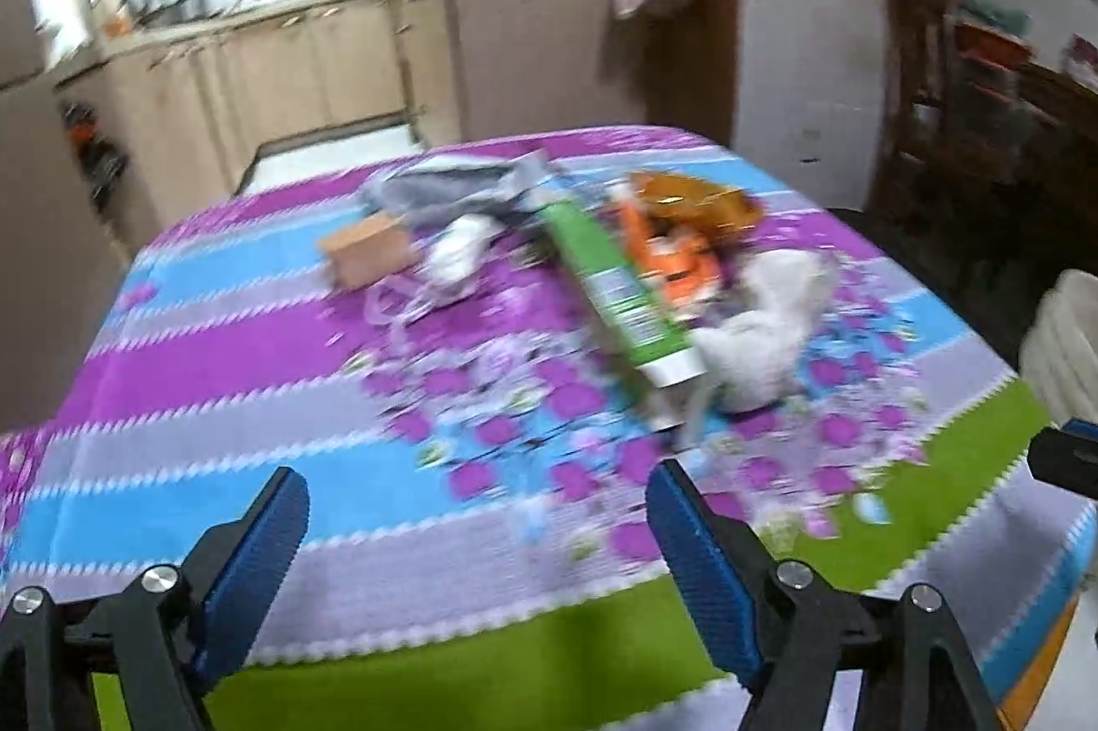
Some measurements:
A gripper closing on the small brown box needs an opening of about 50 millimetres.
